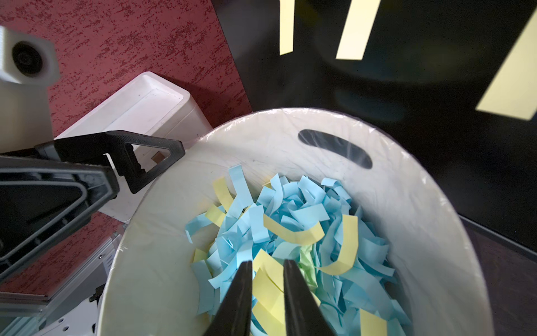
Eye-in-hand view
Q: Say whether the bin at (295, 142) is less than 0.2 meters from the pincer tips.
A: yes
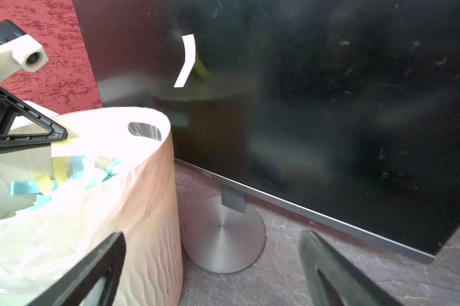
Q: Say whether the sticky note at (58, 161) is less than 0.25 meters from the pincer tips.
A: no
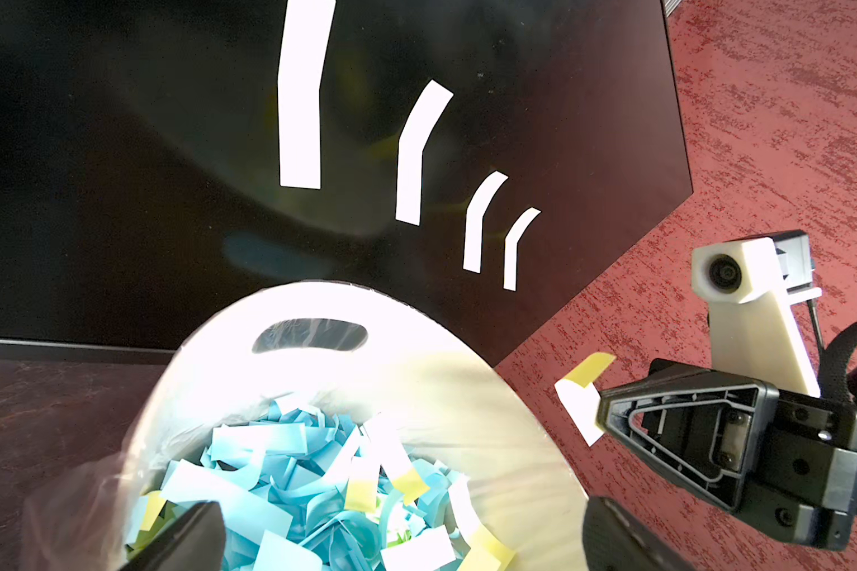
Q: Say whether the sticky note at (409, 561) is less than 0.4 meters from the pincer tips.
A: yes
